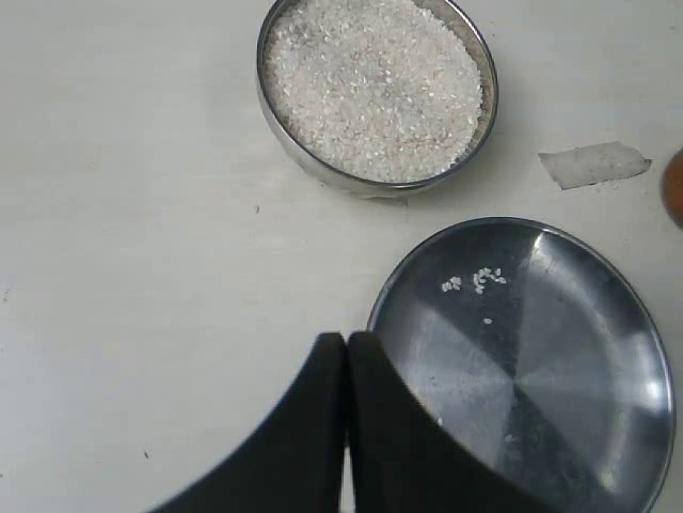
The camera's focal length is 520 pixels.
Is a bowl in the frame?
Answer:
yes
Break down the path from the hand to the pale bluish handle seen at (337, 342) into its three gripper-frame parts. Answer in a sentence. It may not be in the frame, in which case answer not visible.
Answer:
not visible
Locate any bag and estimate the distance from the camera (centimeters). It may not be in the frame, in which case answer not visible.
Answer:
not visible
